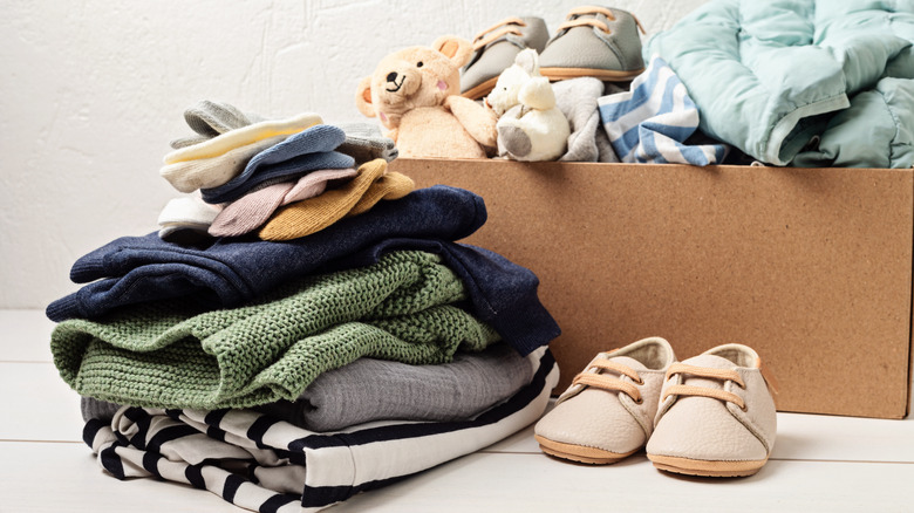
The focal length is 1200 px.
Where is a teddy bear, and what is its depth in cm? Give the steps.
Position in the image: (428, 102)
Edge pixels: (380, 62), (493, 154)
Apparent size = √((493 − 380)² + (154 − 62)²) = 146 px
Real size ≈ 11.1 cm
Distance = focal length × real size / apparent size = 1200 × 11.1 / 146 = 91.2 cm
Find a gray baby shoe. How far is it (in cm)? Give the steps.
Position in the image: (594, 46)
Edge pixels: (539, 56), (640, 38)
Apparent size = √((640 − 539)² + (56 − 38)²) = 103 px
Real size ≈ 8.1 cm
Distance = focal length × real size / apparent size = 1200 × 8.1 / 103 = 94.4 cm
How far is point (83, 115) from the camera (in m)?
1.253
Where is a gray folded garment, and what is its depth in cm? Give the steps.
Position in the image: (395, 392)
Edge pixels: (86, 417), (532, 375)
Apparent size = √((532 − 86)² + (417 − 375)²) = 448 px
Real size ≈ 26.3 cm
Distance = focal length × real size / apparent size = 1200 × 26.3 / 448 = 70.4 cm
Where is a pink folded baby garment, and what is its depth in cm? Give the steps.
Position in the image: (271, 202)
Edge pixels: (209, 230), (354, 169)
Apparent size = √((354 − 209)² + (230 − 169)²) = 157 px
Real size ≈ 9.2 cm
Distance = focal length × real size / apparent size = 1200 × 9.2 / 157 = 70.3 cm
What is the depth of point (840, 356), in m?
0.842
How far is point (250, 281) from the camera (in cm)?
66.5
